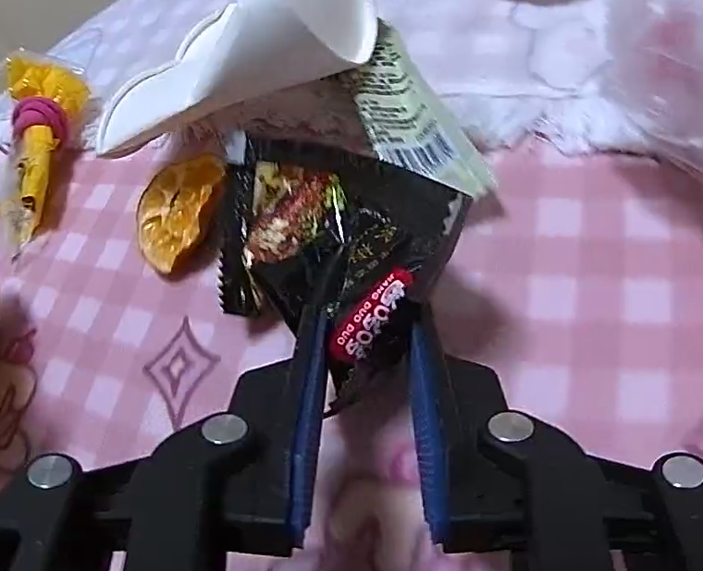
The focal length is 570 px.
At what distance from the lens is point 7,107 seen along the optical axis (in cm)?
27.5

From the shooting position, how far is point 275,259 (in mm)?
134

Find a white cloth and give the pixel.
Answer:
[548,42]

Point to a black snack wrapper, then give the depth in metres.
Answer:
(334, 236), 0.127 metres

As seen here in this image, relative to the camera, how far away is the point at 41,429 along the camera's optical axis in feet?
0.522

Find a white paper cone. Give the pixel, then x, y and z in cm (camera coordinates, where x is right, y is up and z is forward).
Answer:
(289,23), at (-1.5, 6.4, 12.8)

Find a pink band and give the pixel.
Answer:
(38, 117)

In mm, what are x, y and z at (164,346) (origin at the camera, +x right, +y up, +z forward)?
(-55, -19, 161)

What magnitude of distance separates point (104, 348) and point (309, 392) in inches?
4.03

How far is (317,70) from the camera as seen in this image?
5.70 inches

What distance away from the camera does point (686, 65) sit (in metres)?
0.100

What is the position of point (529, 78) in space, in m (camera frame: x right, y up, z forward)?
(0.058, 0.065, 0.168)

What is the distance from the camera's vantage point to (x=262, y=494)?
0.244 feet

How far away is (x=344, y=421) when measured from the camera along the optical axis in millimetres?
135

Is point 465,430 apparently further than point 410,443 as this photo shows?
No

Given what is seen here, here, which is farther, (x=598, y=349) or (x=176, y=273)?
(x=176, y=273)

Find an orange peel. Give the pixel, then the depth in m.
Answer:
(178,221), 0.174 m

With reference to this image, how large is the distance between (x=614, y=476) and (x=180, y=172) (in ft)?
0.524

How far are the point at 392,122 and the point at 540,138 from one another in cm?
4.5

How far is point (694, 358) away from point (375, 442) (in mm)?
76

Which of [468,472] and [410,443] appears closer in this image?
[468,472]

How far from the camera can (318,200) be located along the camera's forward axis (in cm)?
13.5
